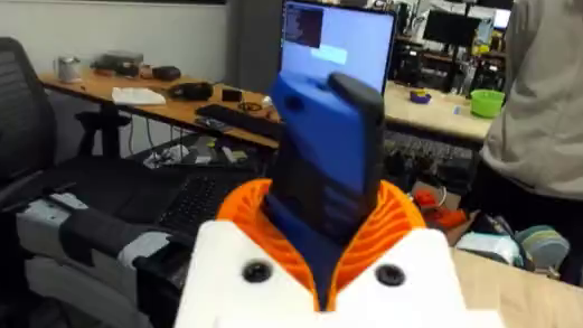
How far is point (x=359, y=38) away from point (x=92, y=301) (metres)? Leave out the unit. 1.21
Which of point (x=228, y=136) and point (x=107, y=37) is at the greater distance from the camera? point (x=107, y=37)
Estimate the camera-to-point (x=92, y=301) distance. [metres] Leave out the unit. 0.47
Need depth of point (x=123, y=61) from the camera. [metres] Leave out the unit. 2.27
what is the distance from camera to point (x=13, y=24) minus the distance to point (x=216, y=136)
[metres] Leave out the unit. 0.39
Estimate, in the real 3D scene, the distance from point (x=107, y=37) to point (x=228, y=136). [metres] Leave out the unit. 1.38
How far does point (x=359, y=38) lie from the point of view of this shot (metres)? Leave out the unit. 1.42
